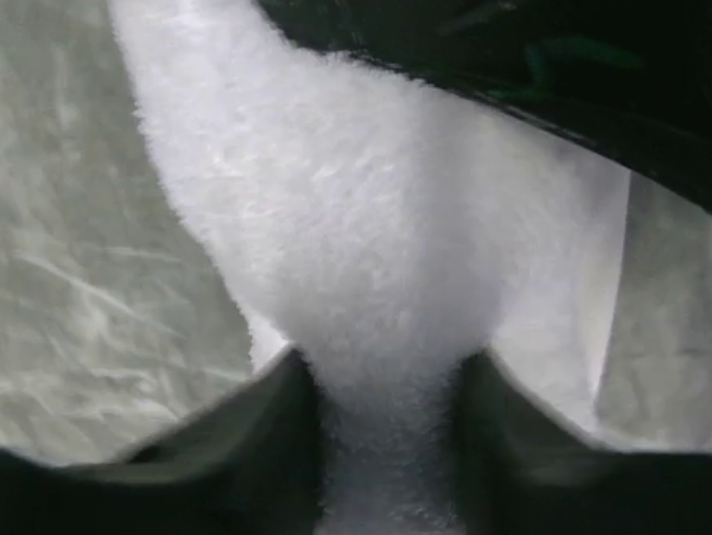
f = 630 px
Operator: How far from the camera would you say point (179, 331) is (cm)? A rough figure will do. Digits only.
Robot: 20
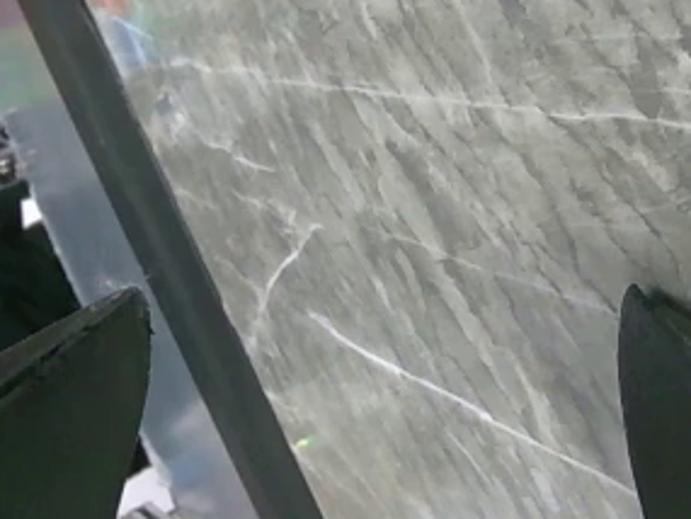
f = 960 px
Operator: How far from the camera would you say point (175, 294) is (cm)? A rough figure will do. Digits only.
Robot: 46
